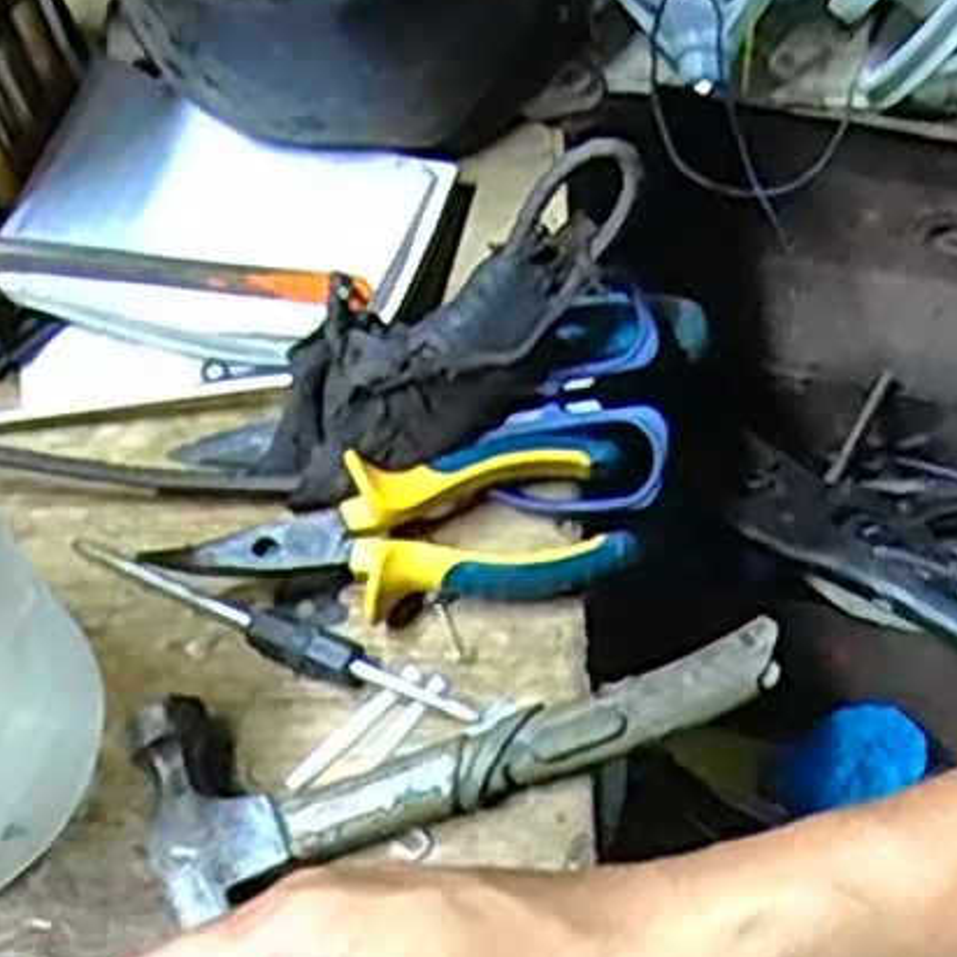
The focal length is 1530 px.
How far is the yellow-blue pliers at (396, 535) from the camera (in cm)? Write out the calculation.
Edges: (174, 566), (638, 544)
Actual size across the view ~ 15.6 cm
Size in the image = sqrt((638 - 174)**2 + (566 - 544)**2) = 465 px
Distance from the camera = focal length * actual size / size in the image = 1530 * 15.6 / 465 = 51.3 cm
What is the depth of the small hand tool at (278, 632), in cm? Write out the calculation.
Edges: (78, 550), (475, 720)
Actual size across the view ~ 14.5 cm
Size in the image = sqrt((475 - 78)**2 + (720 - 550)**2) = 432 px
Distance from the camera = focal length * actual size / size in the image = 1530 * 14.5 / 432 = 51.4 cm
